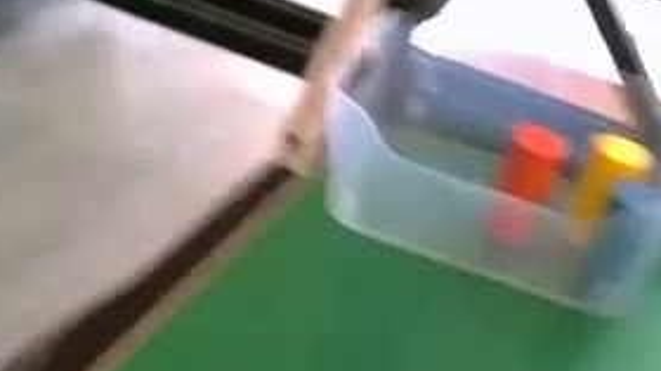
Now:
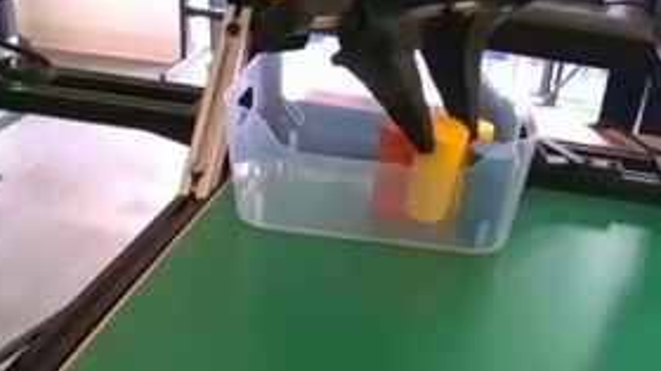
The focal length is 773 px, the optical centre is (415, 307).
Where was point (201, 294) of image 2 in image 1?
[257, 312]
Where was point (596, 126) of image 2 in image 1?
out of view
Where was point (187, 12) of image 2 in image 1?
out of view
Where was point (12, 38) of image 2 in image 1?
out of view
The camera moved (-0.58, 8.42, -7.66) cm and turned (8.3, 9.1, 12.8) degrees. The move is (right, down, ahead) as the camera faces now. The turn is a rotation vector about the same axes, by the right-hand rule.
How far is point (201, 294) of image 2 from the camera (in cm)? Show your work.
In image 1: (257, 312)
Lens distortion: small
Without the rotation = (257, 312) rotated by (-8.3, -9.1, -12.8) degrees = (139, 479)
Disparity in y = 479 - 294 = 185 px
Pixels from centre = 479 - 307 = 172 px
Depth = (focal length × move down - pixels from centre × move ahead) / disparity = (773 × 8.42 - 172 × (-7.66)) / 185 = (6508.66 - (-1317.52)) / 185 = 7826.18 / 185 = 42.3 cm
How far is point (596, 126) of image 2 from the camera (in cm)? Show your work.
In image 1: out of view, so can't triangulate
Depth ≈ 69.4 cm
